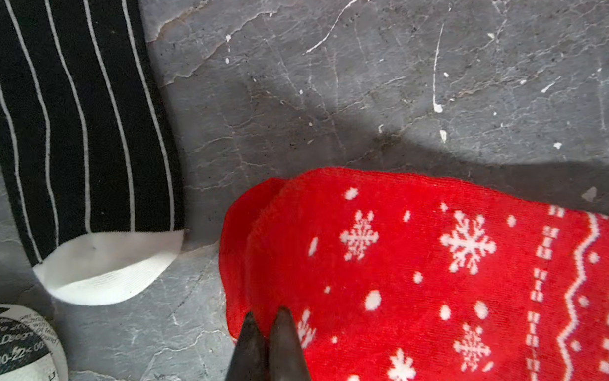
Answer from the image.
the spot at (595,200) distance from viewpoint = 0.18 m
closest to lens, the spot at (396,188) or the spot at (588,109) = the spot at (396,188)
the spot at (215,40) camera depth = 0.14 m
range to the spot at (437,229) = 0.15 m
